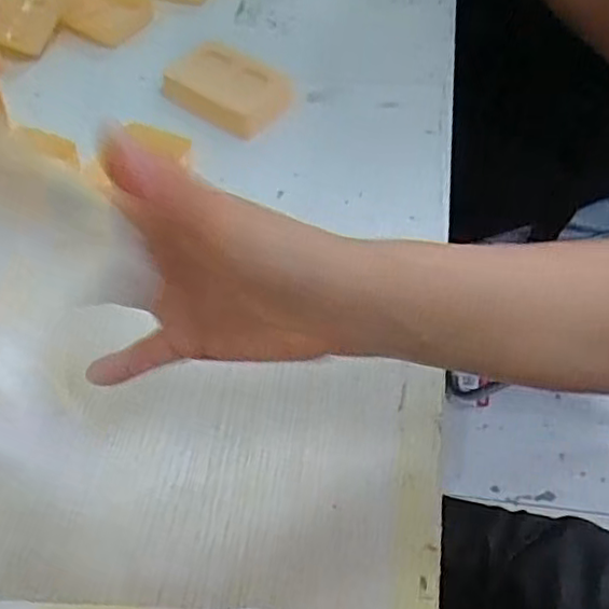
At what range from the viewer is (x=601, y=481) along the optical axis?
1.106 m

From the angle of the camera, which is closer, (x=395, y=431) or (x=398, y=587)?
(x=398, y=587)

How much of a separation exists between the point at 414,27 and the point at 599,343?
397mm

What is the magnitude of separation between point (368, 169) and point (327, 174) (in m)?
0.031

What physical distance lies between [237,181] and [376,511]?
267mm

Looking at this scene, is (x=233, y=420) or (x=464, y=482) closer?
(x=233, y=420)

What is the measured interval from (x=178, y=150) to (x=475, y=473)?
819 mm

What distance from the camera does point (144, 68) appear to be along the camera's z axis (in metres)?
0.601

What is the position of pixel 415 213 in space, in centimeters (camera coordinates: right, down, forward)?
(8.0, -6.5, 49.7)

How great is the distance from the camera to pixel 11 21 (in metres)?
0.630

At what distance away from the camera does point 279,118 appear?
545 millimetres

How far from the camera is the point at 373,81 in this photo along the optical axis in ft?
1.898

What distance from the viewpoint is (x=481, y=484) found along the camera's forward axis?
1121mm

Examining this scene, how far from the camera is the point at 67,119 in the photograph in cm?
57.4

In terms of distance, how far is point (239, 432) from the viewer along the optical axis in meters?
0.400

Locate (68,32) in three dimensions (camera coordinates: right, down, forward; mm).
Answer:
(-224, -257, 645)

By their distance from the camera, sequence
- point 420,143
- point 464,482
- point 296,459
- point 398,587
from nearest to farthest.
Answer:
point 398,587 < point 296,459 < point 420,143 < point 464,482

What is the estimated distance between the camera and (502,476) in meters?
1.115

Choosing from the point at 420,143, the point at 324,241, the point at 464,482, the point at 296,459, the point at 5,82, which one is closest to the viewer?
the point at 324,241

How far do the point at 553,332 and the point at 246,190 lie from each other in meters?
0.276

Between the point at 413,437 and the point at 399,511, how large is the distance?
4.5 centimetres

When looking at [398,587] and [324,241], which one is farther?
[398,587]

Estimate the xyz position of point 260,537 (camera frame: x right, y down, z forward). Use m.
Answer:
(-0.025, 0.130, 0.371)
